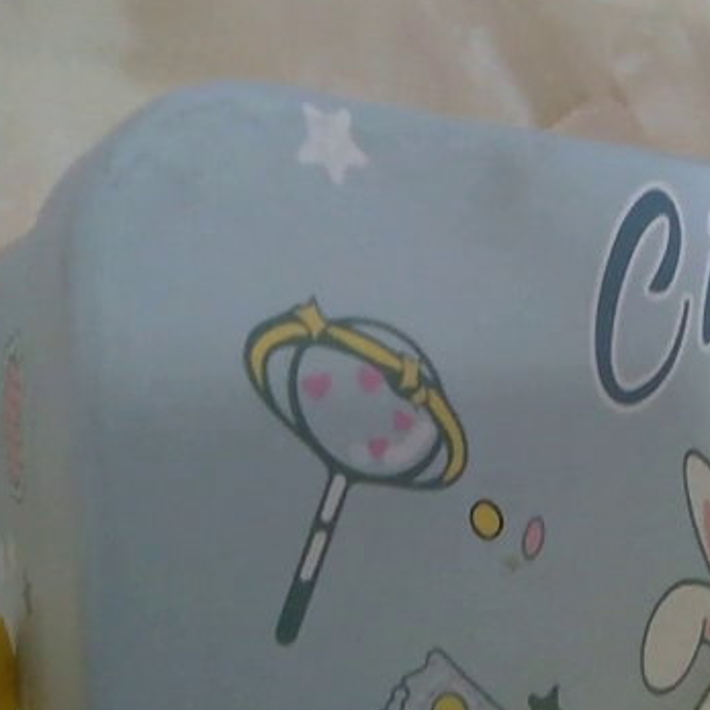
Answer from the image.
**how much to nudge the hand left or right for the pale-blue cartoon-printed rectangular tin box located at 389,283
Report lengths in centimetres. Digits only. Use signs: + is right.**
-0.3

